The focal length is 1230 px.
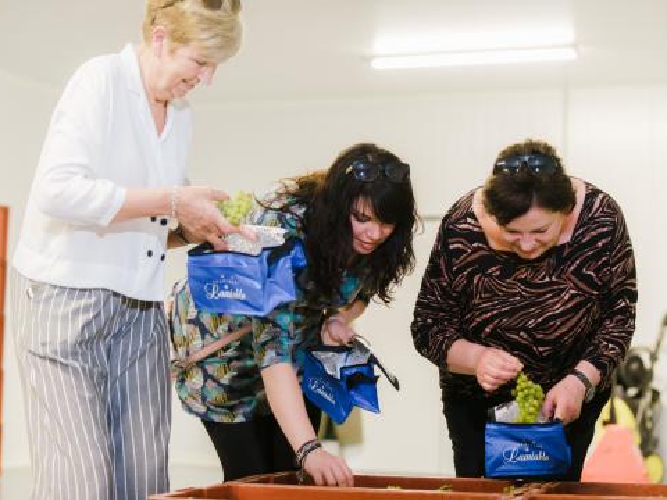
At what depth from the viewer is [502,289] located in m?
2.95

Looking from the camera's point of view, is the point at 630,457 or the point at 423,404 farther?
the point at 423,404

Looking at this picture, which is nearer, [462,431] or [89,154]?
[89,154]

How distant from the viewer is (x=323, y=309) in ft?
8.99

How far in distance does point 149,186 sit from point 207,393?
563 mm

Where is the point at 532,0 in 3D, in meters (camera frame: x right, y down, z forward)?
(1.07, -1.34, 6.60)

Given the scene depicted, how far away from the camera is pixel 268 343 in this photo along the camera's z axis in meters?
2.57

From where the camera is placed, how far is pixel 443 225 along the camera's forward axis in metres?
3.01

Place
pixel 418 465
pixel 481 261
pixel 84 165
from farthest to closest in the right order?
pixel 418 465 > pixel 481 261 > pixel 84 165

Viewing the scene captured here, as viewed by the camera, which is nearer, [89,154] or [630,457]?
[89,154]

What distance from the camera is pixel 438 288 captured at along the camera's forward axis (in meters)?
3.00

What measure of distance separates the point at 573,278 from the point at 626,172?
20.0ft

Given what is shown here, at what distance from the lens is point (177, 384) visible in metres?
2.87

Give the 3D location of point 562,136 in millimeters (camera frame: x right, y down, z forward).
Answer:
(1657, -821, 8913)

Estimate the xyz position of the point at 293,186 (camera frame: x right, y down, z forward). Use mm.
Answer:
(-86, -138, 2688)

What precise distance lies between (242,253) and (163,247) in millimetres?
185

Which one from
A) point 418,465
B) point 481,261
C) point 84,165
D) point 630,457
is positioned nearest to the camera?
point 84,165

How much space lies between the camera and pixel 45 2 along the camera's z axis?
6.84 metres

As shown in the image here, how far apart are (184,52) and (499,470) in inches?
42.3

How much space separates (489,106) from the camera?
9087mm

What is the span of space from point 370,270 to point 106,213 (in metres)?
0.70

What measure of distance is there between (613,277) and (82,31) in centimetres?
528

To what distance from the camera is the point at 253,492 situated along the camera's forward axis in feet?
7.66
